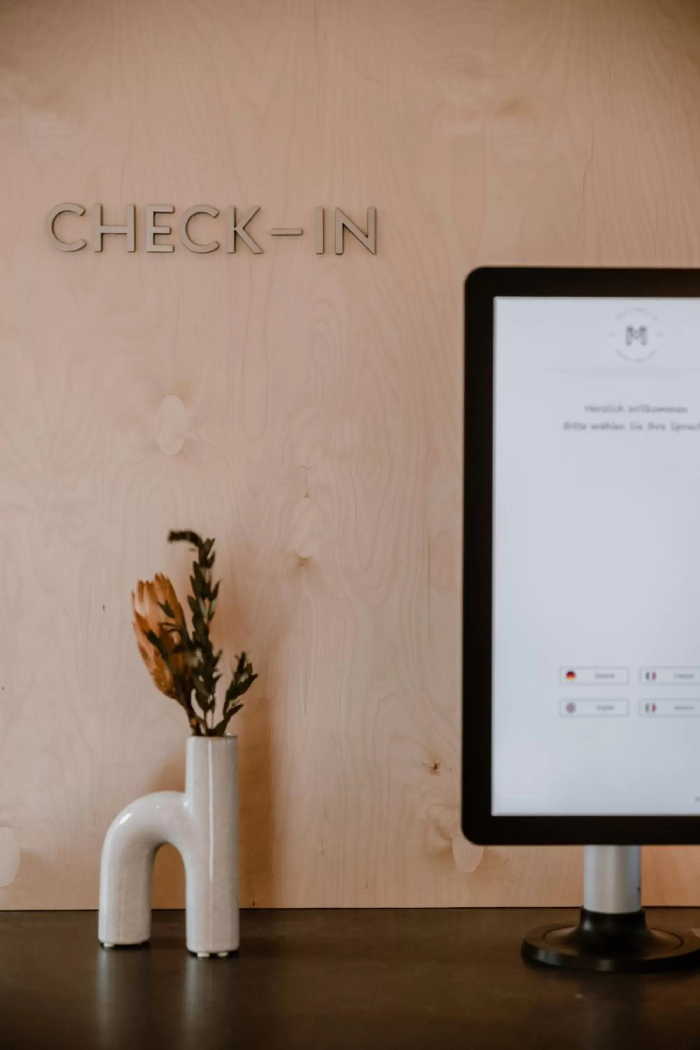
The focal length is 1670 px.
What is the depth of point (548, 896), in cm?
153.5
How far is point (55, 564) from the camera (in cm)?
155.7
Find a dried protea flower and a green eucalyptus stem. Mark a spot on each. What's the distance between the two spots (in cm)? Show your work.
Dried protea flower: pixel (162, 629), depth: about 143.9 cm
Green eucalyptus stem: pixel (202, 647), depth: about 141.7 cm
Gap in the image plane: about 3.9 cm
Depth gap = 143.9 - 141.7 = 2.2 cm
Total distance = sqrt(gap in the image plane^2 + depth gap^2) = sqrt(3.9^2 + 2.2^2) = 4.5 cm
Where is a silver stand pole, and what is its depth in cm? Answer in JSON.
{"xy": [612, 879], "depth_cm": 138.2}
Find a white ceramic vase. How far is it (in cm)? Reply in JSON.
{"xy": [195, 845], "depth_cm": 138.7}
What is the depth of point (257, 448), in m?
1.562
